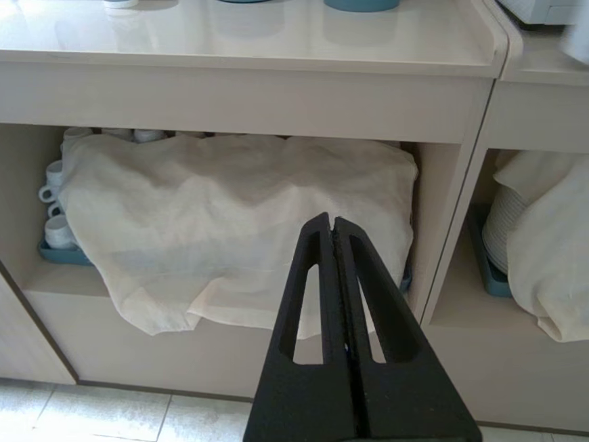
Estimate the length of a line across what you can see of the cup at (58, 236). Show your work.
Real span ≈ 7.1 cm
Edge pixels: (50, 218), (64, 248)
Span in pixels = √((64 − 50)² + (248 − 218)²) = 33 px
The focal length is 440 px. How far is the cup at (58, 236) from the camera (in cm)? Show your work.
Depth = focal length × real span / span in pixels = 440 × 7.1 / 33 = 94.7 cm
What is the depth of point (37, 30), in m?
0.609
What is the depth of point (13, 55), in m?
0.559
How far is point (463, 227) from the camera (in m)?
1.039
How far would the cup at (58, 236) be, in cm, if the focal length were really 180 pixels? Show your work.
Depth = focal length × real span / span in pixels = 180 × 7.1 / 33 = 38.7 cm
